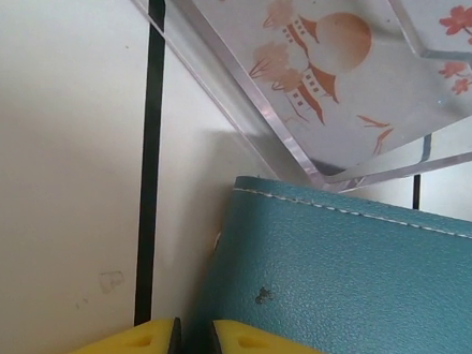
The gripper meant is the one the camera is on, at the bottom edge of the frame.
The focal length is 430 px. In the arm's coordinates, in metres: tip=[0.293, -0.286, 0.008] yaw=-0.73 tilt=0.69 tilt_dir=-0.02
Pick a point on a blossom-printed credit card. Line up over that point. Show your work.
Blossom-printed credit card: at (330, 43)
Spot straight below the gripper: (195, 339)
Error right in the image ≈ 0.020 m
Error up in the image ≈ 0.063 m
Image right, in the arm's axes = (cos(yaw), sin(yaw)) = (cos(-0.73), sin(-0.73)) = (0.745, -0.667)
Image up, in the arm's axes = (-sin(yaw), cos(yaw)) = (0.667, 0.745)
Move = error right * image right + error up * image up = 0.020 * (0.745, -0.667) + 0.063 * (0.667, 0.745) = (0.057, 0.034) m
New position = tip + move = (0.293, -0.286) + (0.057, 0.034) = (0.350, -0.252) m
Length of the move = sqrt(0.057^2 + 0.034^2) = 0.066 m
Lined up before moving (within 0.02 m)? 0.066 >= 0.02, so no
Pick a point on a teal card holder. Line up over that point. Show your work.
Teal card holder: at (364, 290)
Spot straight below the gripper: (195, 339)
Error right in the image ≈ 0.032 m
Error up in the image ≈ 0.011 m
Image right, in the arm's axes = (cos(yaw), sin(yaw)) = (cos(-0.73), sin(-0.73)) = (0.745, -0.667)
Image up, in the arm's axes = (-sin(yaw), cos(yaw)) = (0.667, 0.745)
Move = error right * image right + error up * image up = 0.032 * (0.745, -0.667) + 0.011 * (0.667, 0.745) = (0.031, -0.013) m
New position = tip + move = (0.293, -0.286) + (0.031, -0.013) = (0.324, -0.299) m
Length of the move = sqrt(0.031^2 + (-0.013)^2) = 0.034 m
Lined up before moving (within 0.02 m)? 0.034 >= 0.02, so no
